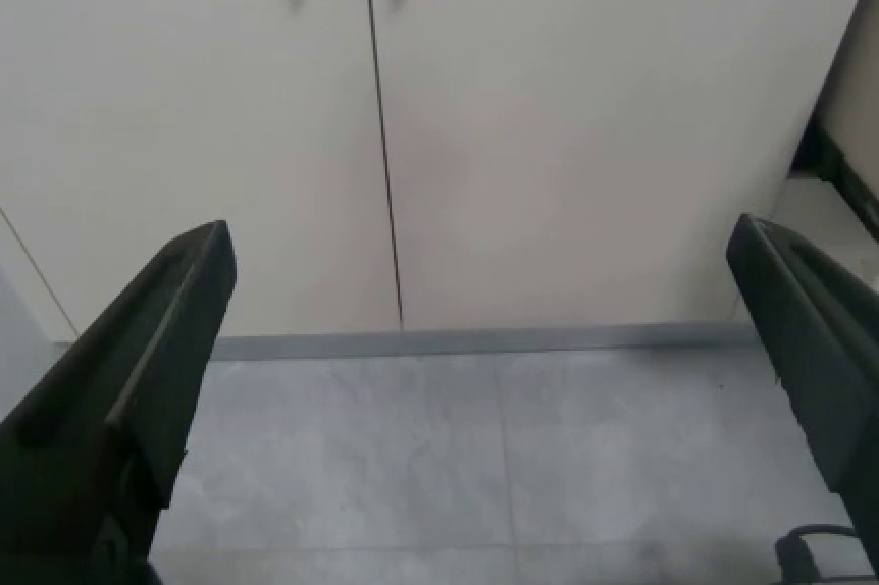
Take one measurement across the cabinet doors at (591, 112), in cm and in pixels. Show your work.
Real span ≈ 40.7 cm
Endpoints: (386, 112), (808, 112)
Apparent span = 808 - 386 = 422 px
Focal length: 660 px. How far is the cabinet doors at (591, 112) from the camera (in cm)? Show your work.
Distance from the camera = focal length × real span / apparent span = 660 × 40.7 / 422 = 63.7 cm
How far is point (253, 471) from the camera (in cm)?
83.3
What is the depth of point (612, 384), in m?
0.910
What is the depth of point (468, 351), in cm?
94.4
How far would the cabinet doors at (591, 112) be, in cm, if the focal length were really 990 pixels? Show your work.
Distance from the camera = focal length × real span / apparent span = 990 × 40.7 / 422 = 95.5 cm
